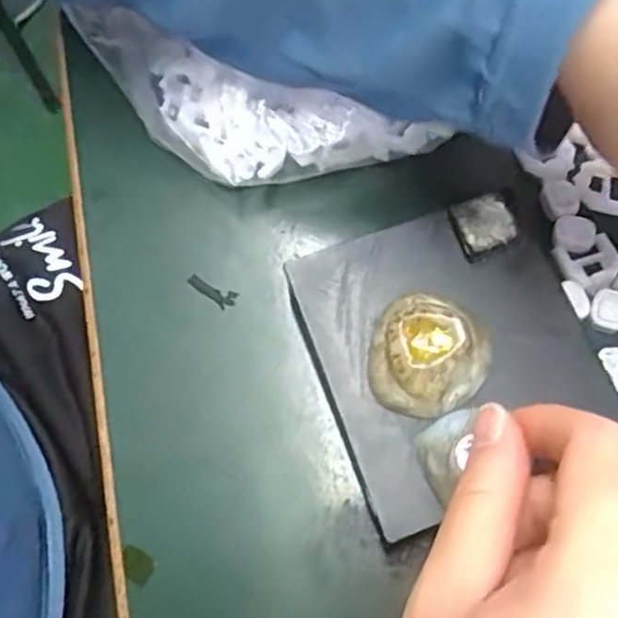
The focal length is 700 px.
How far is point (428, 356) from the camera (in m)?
0.228
